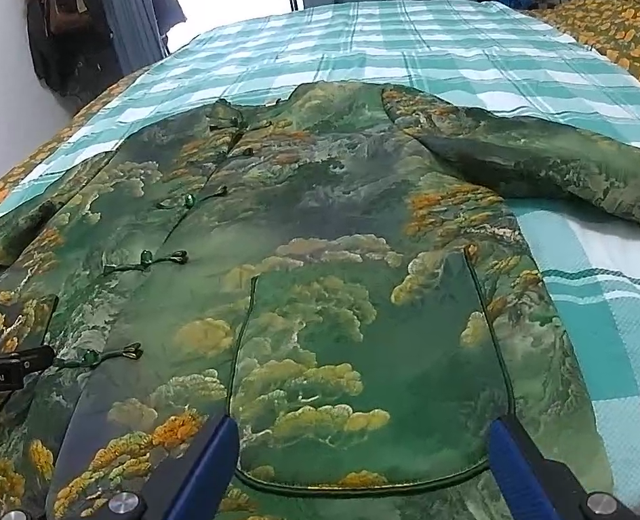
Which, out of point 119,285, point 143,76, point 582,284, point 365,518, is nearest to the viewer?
point 365,518

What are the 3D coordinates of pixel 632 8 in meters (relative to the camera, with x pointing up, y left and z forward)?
(0.815, -0.909, 0.829)

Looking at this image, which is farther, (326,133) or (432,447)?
(326,133)

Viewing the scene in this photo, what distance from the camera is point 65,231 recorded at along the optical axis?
41.5 cm

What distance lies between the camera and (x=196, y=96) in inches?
30.66

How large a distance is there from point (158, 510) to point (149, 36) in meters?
2.90

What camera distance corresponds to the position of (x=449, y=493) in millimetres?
143

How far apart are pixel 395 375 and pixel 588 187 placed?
0.23m

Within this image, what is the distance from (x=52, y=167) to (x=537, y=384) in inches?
33.26

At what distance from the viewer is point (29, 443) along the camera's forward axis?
7.56 inches

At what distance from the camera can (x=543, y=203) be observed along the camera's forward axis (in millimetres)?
319

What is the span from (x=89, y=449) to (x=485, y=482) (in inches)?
7.82

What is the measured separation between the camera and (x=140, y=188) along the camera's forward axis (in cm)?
44.6

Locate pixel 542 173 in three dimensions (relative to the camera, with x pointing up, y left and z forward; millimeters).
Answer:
(76, -181, 307)

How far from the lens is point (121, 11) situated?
6.760ft

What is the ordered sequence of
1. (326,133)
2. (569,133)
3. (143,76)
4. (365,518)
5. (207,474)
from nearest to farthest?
(207,474)
(365,518)
(569,133)
(326,133)
(143,76)

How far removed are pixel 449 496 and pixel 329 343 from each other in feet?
0.34

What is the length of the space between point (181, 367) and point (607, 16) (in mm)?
1426

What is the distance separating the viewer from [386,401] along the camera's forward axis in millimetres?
189

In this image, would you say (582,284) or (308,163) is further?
(308,163)

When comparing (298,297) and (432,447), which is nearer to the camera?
(432,447)

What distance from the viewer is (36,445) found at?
0.19 m

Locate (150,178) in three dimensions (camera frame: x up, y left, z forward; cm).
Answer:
(9.9, 20.2, 46.2)
